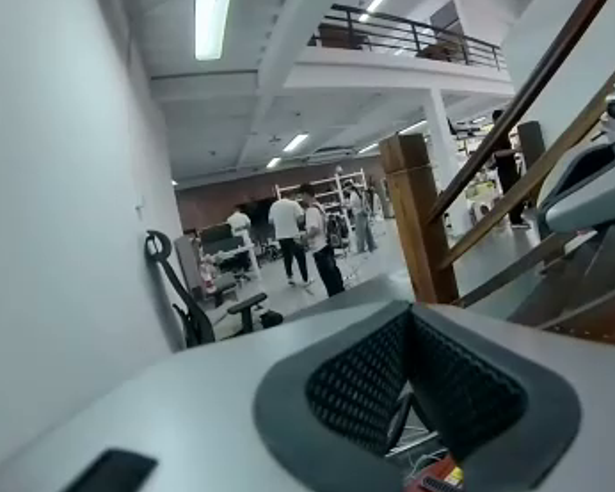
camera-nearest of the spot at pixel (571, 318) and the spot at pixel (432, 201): The spot at pixel (571, 318)
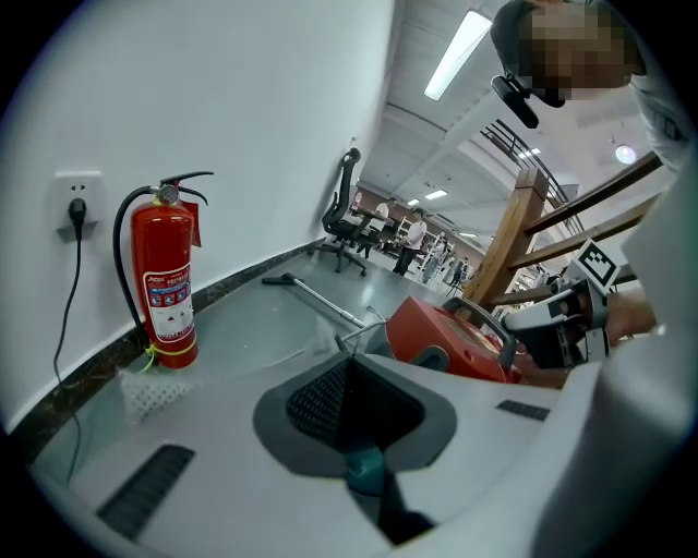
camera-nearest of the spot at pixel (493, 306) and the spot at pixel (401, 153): The spot at pixel (493, 306)
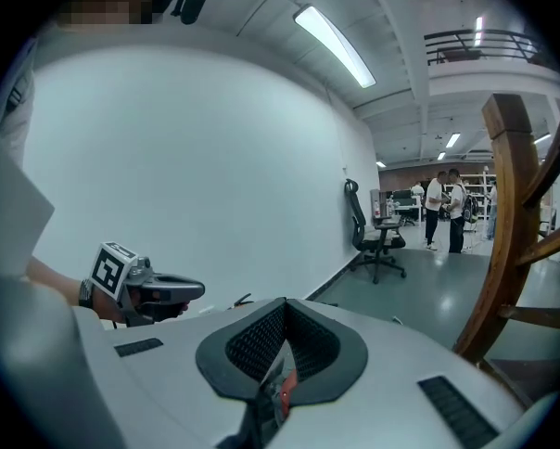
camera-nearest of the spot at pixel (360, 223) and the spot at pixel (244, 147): The spot at pixel (244, 147)
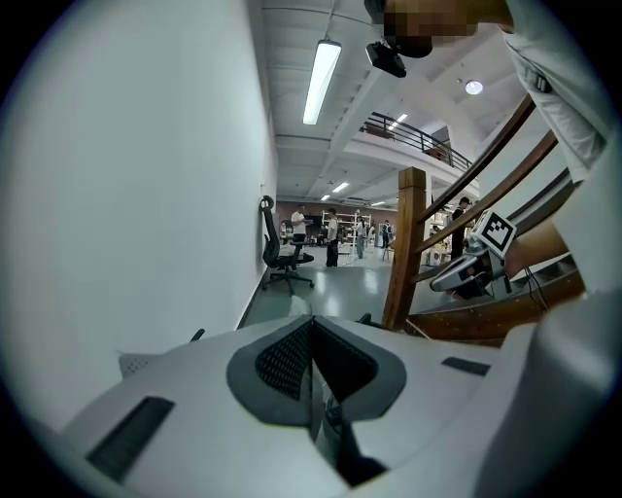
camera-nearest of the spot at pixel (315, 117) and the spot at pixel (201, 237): The spot at pixel (201, 237)
